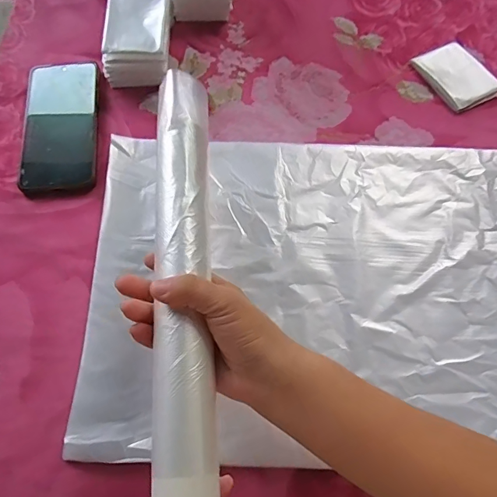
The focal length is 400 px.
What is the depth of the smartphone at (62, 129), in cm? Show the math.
Edge pixels: (60, 64), (56, 194)
Physical span across the line of sight ≈ 13.7 cm
Span in pixels = √((60 - 56)² + (194 - 64)²) = 130 px
Depth = focal length × physical span / span in pixels = 400 × 13.7 / 130 = 42.2 cm
